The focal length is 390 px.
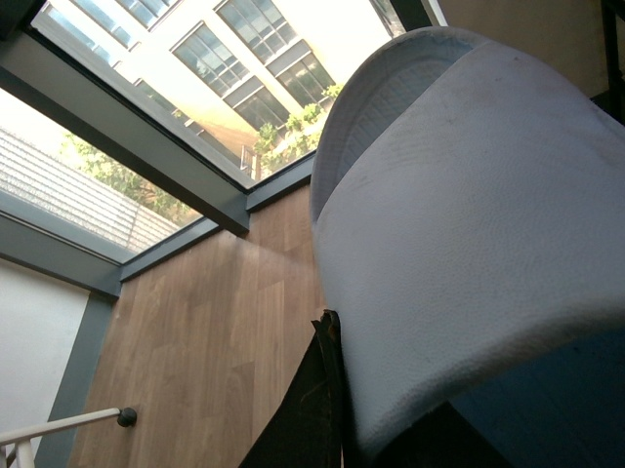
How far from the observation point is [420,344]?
0.07m

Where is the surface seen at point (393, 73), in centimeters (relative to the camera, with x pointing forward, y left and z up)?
(13.0, -2.7, 5.6)

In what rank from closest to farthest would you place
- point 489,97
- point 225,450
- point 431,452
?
point 431,452 < point 489,97 < point 225,450

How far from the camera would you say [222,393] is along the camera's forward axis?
1.04m

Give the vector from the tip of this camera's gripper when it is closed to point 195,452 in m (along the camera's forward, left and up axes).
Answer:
(0.888, 0.306, -0.525)

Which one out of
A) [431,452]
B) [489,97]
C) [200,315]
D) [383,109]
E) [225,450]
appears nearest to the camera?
[431,452]

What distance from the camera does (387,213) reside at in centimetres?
8.5

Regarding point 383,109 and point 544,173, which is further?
point 383,109

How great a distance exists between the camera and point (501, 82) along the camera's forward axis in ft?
0.30

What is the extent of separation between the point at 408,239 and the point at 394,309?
0.01m

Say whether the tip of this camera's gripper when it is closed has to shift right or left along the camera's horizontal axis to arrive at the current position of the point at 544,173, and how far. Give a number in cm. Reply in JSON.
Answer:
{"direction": "right", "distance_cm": 3.3}

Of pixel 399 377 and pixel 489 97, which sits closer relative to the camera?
pixel 399 377

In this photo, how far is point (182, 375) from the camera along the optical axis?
46.74 inches

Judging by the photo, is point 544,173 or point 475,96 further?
point 475,96

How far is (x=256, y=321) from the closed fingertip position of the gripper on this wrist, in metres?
1.02

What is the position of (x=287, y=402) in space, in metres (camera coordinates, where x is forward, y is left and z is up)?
(0.068, 0.004, -0.028)

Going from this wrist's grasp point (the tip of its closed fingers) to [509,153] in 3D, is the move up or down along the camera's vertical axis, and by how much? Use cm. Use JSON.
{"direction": "up", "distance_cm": 3.8}

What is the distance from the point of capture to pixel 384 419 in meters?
0.07

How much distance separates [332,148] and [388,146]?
0.151ft

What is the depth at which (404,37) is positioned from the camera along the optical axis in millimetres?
125

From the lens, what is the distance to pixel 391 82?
0.13 metres

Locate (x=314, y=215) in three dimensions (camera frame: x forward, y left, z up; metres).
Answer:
(0.141, -0.001, 0.009)

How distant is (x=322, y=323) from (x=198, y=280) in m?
1.37

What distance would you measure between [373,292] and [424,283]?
0.040ft

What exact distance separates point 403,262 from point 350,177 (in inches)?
1.61

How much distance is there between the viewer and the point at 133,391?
1328 mm

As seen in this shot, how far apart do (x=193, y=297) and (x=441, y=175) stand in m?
1.37
